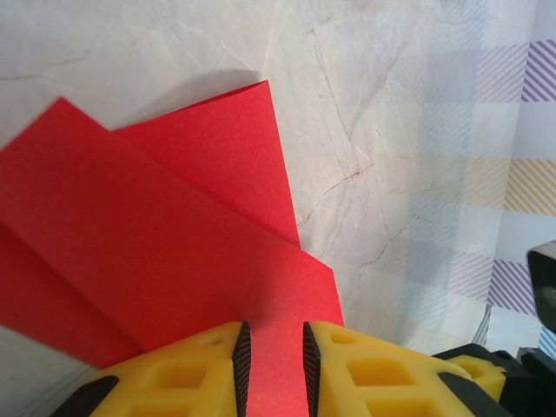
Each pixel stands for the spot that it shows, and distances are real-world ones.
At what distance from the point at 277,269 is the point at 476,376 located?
12.9 centimetres

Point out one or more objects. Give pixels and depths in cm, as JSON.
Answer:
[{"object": "paper", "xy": [174, 243], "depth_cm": 7.2}]

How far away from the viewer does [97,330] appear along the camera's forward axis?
66mm

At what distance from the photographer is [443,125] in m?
0.22

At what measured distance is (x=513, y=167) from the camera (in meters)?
0.54

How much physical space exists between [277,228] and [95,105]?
5.5cm

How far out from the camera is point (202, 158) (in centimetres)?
7.6

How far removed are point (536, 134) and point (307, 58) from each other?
1.878 feet

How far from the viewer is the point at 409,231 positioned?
0.20m

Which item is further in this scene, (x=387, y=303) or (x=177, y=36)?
(x=387, y=303)

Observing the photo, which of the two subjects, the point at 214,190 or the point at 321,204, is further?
the point at 321,204

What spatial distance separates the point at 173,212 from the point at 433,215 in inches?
8.20

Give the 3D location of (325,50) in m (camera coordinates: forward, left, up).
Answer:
(0.109, -0.017, 0.051)

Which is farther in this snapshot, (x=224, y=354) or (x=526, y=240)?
(x=526, y=240)

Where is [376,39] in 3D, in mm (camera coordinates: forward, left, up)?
(134, -41, 67)

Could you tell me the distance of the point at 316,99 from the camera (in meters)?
0.11

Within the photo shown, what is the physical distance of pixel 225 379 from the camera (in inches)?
2.49

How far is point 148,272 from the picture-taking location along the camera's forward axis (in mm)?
69
